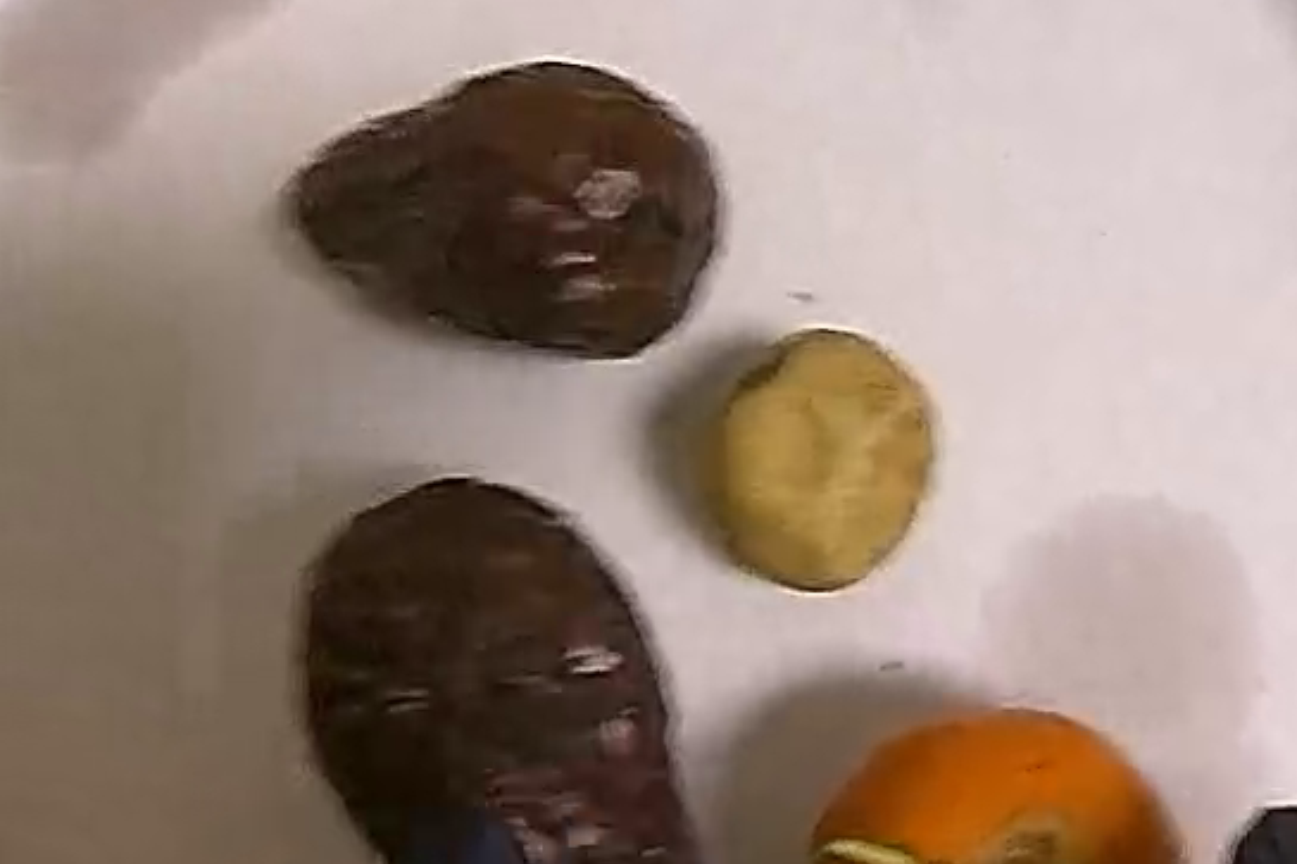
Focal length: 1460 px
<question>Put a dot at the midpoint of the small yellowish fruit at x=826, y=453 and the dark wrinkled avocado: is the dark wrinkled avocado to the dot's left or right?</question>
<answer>left</answer>
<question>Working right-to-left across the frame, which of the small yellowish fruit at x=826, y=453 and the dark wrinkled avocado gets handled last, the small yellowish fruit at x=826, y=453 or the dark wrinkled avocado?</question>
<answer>the dark wrinkled avocado</answer>
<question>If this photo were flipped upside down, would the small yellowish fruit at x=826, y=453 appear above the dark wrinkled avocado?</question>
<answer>no</answer>
